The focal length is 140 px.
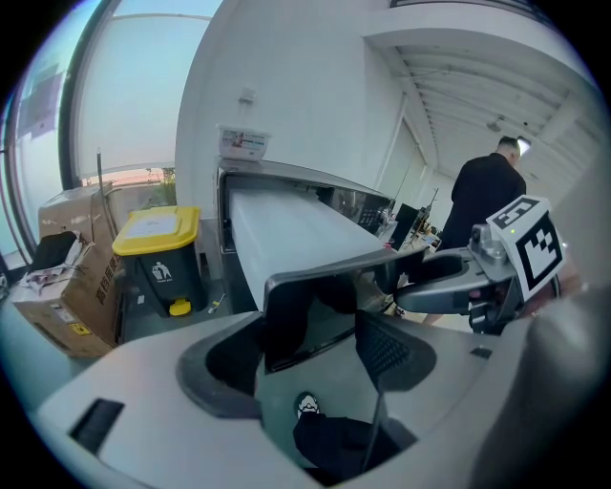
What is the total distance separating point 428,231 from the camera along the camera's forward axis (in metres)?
4.163

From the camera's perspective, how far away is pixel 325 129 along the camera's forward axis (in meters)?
1.004

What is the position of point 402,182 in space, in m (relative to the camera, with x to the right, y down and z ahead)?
(2.232, -1.411, 2.894)

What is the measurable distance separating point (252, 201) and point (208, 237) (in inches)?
31.68

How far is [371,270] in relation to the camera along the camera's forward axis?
0.321 ft

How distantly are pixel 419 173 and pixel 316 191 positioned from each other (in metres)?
5.013

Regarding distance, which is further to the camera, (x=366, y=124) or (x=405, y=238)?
(x=405, y=238)

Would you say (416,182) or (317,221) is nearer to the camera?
(317,221)

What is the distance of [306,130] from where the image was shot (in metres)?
0.929

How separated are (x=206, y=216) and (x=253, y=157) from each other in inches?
25.32

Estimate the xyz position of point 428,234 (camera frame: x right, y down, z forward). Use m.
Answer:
(4.227, -0.283, 4.182)

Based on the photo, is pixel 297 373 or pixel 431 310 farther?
pixel 297 373

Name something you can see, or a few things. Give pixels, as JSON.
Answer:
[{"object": "cardboard box", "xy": [72, 287]}, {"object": "yellow-lidded bin", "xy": [158, 250]}]

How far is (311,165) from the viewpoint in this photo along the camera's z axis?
1.129 meters

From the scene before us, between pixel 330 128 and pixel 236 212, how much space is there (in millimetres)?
1321

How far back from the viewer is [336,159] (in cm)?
125.6

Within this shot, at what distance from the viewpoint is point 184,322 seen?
0.588 m

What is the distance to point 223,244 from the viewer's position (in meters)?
0.226
